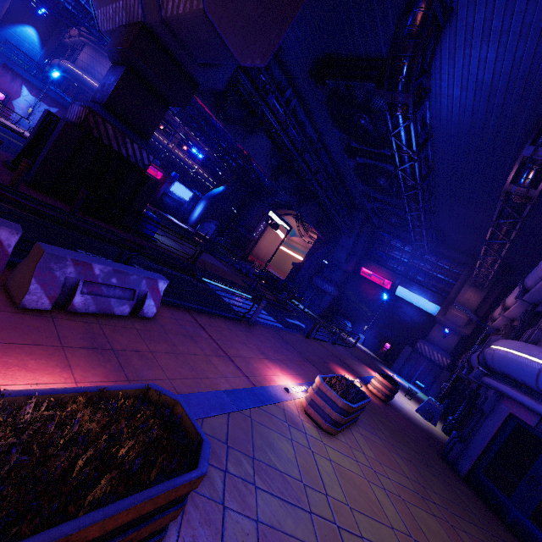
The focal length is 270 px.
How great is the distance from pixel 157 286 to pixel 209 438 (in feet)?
11.0

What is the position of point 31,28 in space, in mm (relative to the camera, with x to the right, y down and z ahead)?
(-31561, -32007, 35750)

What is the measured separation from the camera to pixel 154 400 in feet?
8.84

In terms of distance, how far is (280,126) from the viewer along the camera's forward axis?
16719 mm

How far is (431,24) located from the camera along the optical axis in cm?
902

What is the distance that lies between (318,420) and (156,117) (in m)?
13.7

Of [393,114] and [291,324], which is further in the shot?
[291,324]

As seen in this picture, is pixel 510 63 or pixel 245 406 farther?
pixel 510 63

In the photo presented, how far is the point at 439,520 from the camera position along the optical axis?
543cm

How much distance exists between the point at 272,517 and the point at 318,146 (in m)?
23.2

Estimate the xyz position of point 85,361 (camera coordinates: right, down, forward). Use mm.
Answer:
(-2536, 1230, 3697)

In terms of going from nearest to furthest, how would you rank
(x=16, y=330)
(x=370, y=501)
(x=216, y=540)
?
(x=216, y=540) < (x=16, y=330) < (x=370, y=501)

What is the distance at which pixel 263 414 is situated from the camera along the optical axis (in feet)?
16.9

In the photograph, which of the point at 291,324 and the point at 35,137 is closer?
the point at 35,137

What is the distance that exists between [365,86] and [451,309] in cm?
2066

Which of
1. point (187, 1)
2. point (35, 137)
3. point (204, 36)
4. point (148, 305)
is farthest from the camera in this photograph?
point (35, 137)

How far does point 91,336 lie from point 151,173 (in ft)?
120

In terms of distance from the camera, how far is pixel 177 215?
1636 inches

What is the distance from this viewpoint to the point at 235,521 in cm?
288

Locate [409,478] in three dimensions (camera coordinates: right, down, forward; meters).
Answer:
(3.28, 4.90, 6.41)

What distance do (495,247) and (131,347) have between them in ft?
61.9

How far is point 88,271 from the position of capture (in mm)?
4523

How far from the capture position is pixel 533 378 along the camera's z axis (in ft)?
24.2
